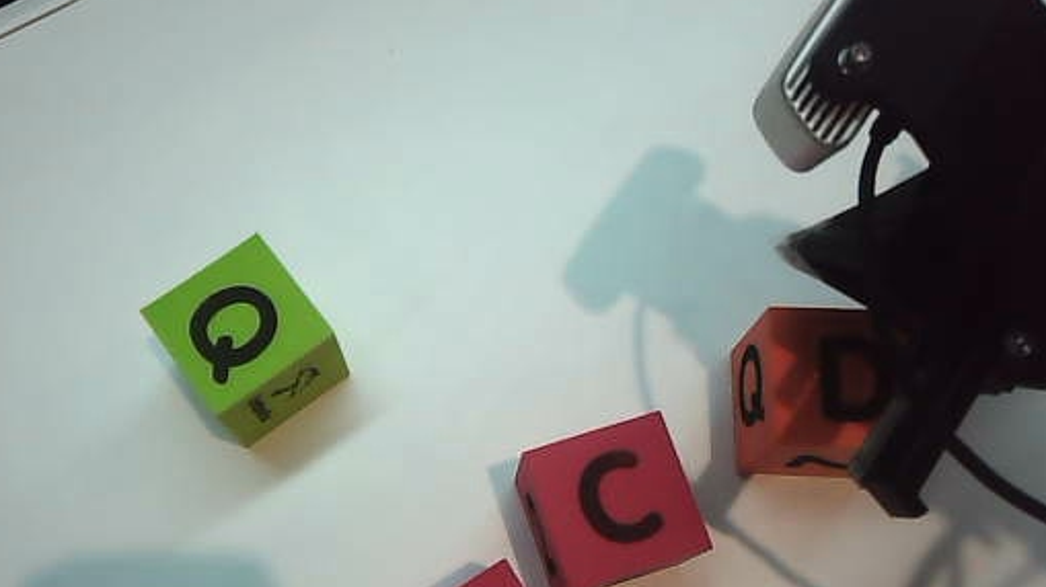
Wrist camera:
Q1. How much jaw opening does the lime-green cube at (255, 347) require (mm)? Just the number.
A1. 50

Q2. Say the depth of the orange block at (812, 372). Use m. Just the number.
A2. 0.326

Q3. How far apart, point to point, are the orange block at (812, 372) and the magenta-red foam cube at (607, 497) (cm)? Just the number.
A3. 8.5

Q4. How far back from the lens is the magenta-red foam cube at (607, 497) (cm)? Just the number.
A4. 31.6

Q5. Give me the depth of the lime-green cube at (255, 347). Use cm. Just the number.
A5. 33.3

